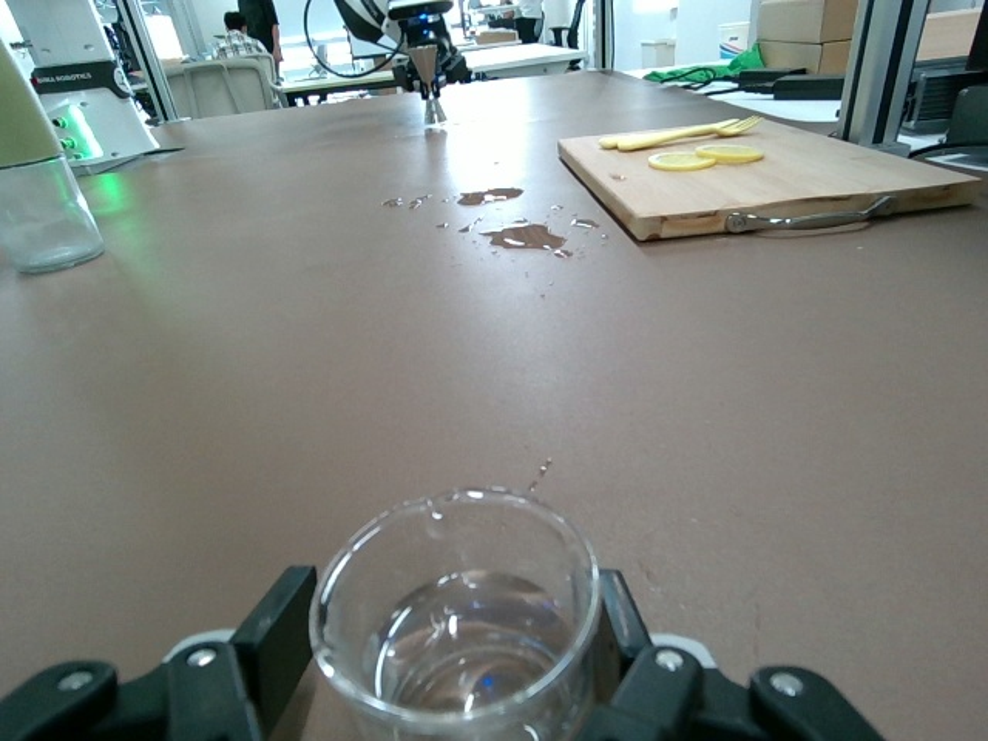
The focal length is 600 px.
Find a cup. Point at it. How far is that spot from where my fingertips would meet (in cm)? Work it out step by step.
Where the fingertips would meet: at (458, 591), depth ≈ 16.4 cm
Cup: at (454, 613), depth ≈ 15.7 cm
Forward = object depth − fingertip depth = 15.7 − 16.4 = -0.7 cm
Right of the fingertips ≈ 0.0 cm
Down from the fingertips ≈ 0.3 cm
Distance = √(forward² + right² + down²) = √((-0.7)² + 0.0² + 0.3²) = 0.8 cm
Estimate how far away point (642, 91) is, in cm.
113.7
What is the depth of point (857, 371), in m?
0.249
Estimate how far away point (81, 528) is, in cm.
21.0
